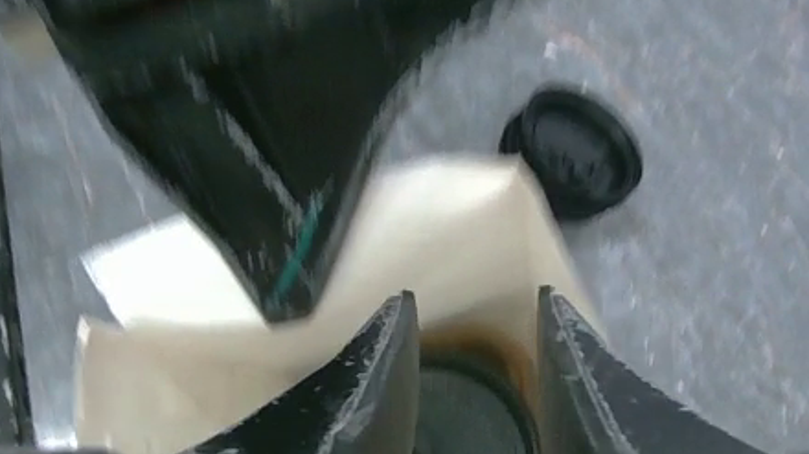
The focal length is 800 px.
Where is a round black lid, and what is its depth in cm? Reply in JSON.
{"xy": [567, 135], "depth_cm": 54.4}
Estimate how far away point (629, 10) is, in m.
0.67
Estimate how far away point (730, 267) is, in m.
0.58
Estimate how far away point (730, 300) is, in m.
0.57
